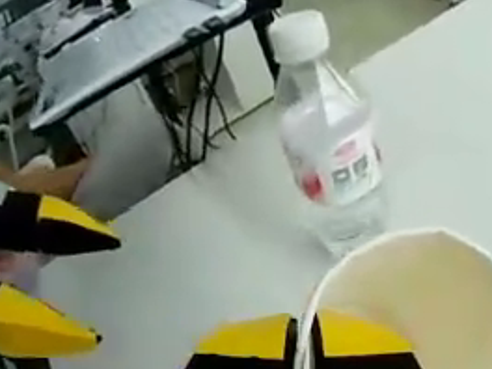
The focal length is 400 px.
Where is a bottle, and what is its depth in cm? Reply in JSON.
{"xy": [325, 129], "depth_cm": 21.5}
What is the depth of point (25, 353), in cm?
11.2
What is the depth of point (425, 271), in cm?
10.3
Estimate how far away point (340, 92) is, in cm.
21.7
